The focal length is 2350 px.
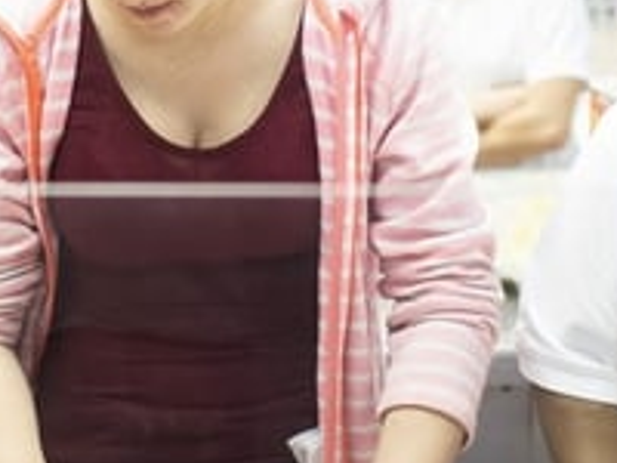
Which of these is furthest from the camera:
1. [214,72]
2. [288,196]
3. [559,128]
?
[559,128]

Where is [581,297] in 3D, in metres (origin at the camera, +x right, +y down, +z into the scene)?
(0.15, 0.04, 1.33)

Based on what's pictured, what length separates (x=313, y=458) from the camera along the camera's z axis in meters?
1.39

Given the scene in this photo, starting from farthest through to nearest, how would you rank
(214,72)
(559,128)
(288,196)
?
(559,128)
(214,72)
(288,196)

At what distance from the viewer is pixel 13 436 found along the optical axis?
137cm

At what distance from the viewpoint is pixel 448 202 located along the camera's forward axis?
55.7 inches

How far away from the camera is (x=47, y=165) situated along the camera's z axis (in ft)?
4.68

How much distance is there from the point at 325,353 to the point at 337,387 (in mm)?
22

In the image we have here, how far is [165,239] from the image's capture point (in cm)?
124

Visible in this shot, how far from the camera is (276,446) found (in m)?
1.39

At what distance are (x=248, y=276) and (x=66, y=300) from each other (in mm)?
116

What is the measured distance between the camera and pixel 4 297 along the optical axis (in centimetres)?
136

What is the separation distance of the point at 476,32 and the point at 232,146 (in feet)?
6.19

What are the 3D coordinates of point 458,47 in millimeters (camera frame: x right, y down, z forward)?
(206, -252, 3234)

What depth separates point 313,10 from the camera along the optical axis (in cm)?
145

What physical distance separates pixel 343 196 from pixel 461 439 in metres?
0.18

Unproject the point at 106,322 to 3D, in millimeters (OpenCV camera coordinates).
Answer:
(-117, 53, 1354)

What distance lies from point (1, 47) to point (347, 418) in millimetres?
309

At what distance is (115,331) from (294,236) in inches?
6.0

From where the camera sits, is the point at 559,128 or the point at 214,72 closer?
the point at 214,72

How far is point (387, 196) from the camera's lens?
4.54 ft

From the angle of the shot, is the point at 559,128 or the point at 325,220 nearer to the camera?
the point at 325,220
